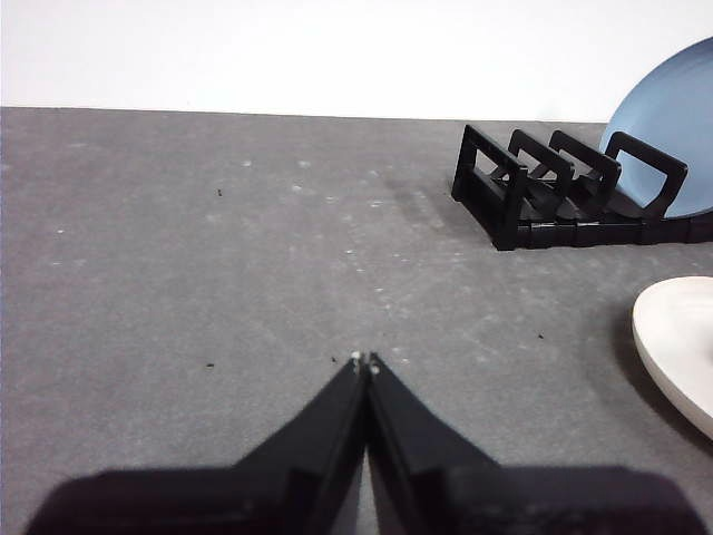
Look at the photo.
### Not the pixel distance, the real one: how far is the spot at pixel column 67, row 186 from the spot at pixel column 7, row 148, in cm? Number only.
13.6

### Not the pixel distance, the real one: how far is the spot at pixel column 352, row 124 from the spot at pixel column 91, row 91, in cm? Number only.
35.7

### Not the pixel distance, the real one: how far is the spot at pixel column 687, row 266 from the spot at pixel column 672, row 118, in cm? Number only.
18.2

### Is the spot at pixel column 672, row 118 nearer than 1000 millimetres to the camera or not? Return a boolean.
True

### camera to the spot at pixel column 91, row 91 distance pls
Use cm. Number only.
68.9

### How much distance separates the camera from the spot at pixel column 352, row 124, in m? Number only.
0.743

